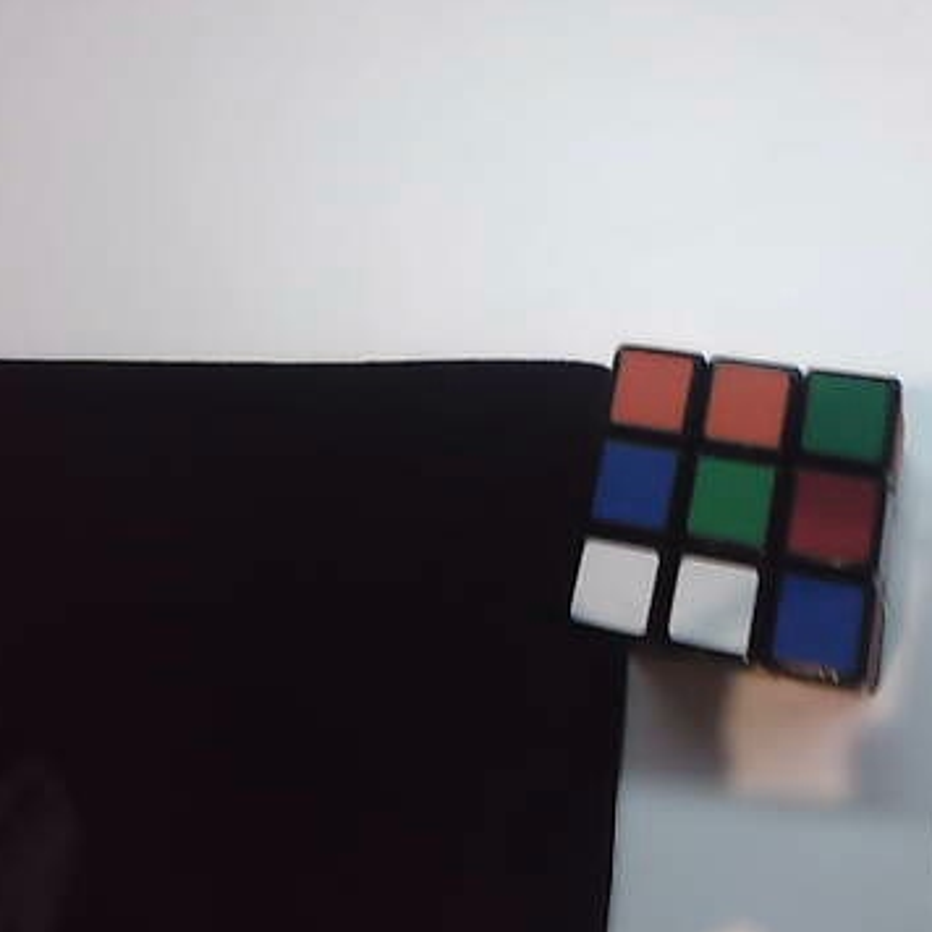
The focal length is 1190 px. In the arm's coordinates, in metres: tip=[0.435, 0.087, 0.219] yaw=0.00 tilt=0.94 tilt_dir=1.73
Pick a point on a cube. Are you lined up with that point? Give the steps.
Cube: at (744, 511)
Spot straight below the gripper: (763, 821)
Gap right in the image ≈ 0.004 m
Gap up in the image ≈ 0.054 m
Image right, in the arm's axes = (cos(yaw), sin(yaw)) = (cos(0.00), sin(0.00)) = (1.000, 0.000)
Image up, in the arm's axes = (-sin(yaw), cos(yaw)) = (0.000, 1.000)
Move = gap right · image right + gap up · image up = 0.004 · (1.000, 0.000) + 0.054 · (0.000, 1.000) = (0.004, 0.054) m
Target = tip + move = (0.435, 0.087) + (0.004, 0.054) = (0.439, 0.141) m
Distance to move = √(0.004² + 0.054²) = 0.054 m
Lined up (within 0.02 m)? 0.054 ≥ 0.02, so no
